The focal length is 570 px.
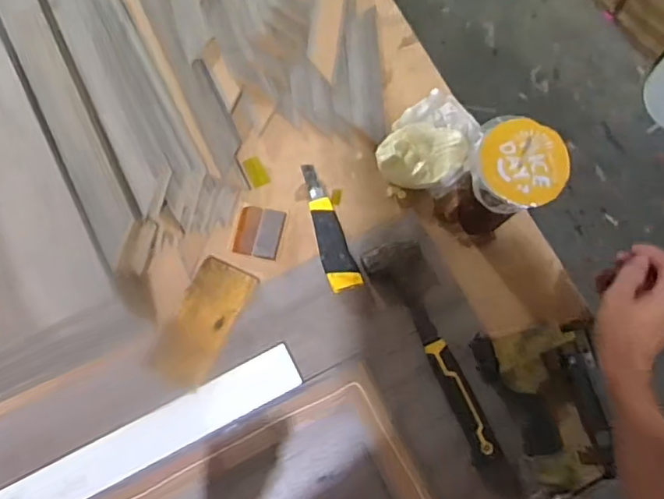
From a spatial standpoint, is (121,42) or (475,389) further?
(121,42)

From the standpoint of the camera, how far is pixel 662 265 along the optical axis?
55.6cm

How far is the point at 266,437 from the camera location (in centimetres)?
66.4

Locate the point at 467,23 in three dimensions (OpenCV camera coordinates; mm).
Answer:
(422, -705, 1780)

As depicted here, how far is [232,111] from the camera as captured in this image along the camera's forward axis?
76.4 cm

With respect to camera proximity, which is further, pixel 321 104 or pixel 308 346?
pixel 321 104

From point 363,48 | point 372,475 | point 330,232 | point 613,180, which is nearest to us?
point 372,475

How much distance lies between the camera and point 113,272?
0.622m

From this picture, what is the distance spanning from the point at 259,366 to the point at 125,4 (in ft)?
1.702

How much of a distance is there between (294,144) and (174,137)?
155mm

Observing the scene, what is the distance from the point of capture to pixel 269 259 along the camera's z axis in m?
0.718

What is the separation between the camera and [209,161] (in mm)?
729

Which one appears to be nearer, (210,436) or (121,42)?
(210,436)

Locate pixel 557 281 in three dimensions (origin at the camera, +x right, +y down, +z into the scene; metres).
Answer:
(0.286, 0.040, 0.723)

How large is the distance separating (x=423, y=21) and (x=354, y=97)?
122.3 centimetres

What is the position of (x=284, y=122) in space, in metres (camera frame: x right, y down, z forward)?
(-0.065, -0.171, 0.770)

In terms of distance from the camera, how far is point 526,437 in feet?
2.126

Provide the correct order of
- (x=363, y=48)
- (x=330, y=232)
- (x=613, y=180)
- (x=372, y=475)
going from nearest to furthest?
(x=372, y=475), (x=330, y=232), (x=363, y=48), (x=613, y=180)

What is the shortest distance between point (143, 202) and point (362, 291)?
28.4cm

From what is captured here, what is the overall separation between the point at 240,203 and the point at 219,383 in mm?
234

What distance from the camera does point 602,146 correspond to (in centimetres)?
169.5

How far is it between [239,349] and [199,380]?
0.190 ft

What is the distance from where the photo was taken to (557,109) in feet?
5.660
